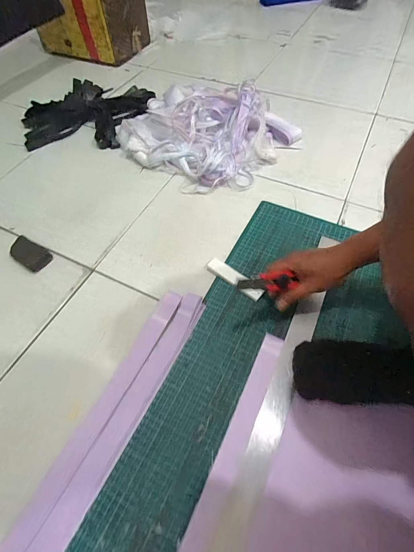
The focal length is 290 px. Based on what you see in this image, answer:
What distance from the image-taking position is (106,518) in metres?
0.359

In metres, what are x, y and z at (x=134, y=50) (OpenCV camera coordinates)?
(-0.272, -0.841, 1.074)

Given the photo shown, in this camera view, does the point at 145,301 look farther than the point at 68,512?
Yes

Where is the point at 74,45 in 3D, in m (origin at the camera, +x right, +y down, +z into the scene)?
(-0.457, -0.799, 0.995)

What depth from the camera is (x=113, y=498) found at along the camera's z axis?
1.215 feet

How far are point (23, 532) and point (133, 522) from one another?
0.135 m

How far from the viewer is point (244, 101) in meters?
0.717

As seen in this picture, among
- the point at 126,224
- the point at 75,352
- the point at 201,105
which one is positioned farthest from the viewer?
the point at 201,105

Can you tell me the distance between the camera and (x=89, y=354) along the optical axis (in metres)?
0.475

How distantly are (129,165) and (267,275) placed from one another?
51.3 cm

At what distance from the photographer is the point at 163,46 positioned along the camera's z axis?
1149 millimetres

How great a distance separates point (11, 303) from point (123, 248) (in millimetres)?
230

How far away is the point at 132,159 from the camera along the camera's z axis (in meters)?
0.742

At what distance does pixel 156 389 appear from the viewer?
1.446 ft

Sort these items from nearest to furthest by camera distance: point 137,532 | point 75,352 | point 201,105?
point 137,532, point 75,352, point 201,105

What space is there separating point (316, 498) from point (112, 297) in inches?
16.96

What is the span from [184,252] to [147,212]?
14.3 cm

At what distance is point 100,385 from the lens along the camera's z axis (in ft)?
1.468

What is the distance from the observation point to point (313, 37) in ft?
3.684

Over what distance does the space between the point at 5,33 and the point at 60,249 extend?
88.3 cm

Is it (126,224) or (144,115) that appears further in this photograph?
(144,115)

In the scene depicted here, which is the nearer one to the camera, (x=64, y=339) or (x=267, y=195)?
(x=64, y=339)

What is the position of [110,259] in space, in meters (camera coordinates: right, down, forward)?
(-0.195, -0.034, 0.579)
